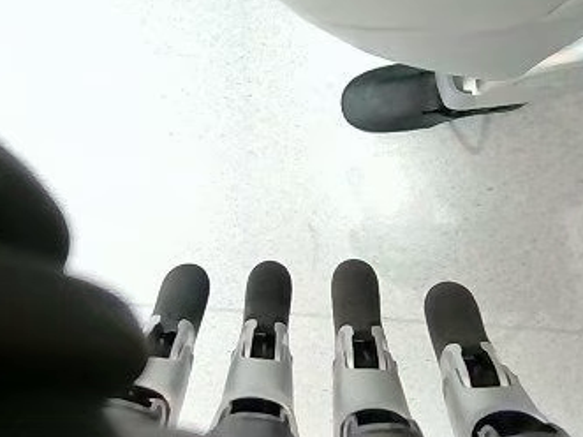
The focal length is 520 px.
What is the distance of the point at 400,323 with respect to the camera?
559 mm

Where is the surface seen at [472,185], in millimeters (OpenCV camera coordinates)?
(173, -30, 519)

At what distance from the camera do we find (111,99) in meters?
0.594

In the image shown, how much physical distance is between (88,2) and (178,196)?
22.4 cm

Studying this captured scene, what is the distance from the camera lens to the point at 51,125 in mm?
619

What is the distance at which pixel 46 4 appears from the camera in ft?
1.925

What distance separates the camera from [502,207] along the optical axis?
51.7 cm

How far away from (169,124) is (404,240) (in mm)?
283

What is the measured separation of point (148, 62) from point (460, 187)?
34.9 cm

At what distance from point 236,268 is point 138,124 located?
0.646ft

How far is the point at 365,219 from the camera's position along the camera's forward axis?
0.550 m

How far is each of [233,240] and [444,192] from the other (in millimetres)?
232

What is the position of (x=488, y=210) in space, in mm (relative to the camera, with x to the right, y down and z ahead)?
(190, -6, 520)

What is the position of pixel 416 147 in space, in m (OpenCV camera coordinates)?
(0.120, -0.068, 0.524)

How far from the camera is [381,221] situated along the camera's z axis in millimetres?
545

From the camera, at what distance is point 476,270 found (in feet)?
1.748

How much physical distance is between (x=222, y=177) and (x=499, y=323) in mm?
329

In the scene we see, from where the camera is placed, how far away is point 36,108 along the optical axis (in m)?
0.618
